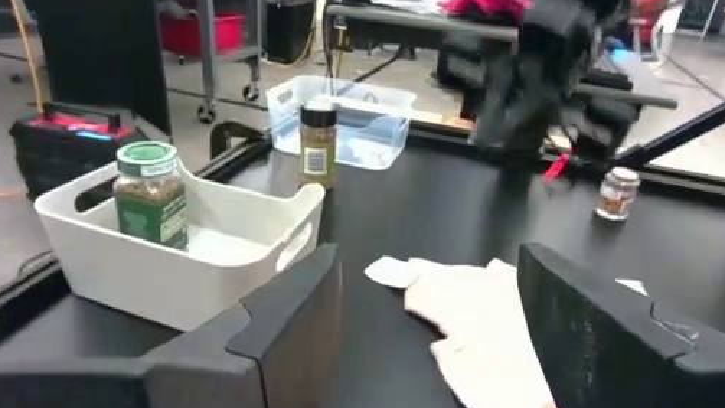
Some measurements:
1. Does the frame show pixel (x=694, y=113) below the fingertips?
no
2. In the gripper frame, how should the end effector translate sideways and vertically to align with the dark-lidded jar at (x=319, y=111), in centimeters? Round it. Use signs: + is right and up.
-9, -5
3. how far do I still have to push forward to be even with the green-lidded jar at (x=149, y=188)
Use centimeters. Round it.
25
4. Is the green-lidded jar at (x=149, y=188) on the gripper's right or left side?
left
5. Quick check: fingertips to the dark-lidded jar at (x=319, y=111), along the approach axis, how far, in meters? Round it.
0.43
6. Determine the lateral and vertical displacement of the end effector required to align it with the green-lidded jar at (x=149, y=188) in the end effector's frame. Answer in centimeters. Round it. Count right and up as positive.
-20, -8
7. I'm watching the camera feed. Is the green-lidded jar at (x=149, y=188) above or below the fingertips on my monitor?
above
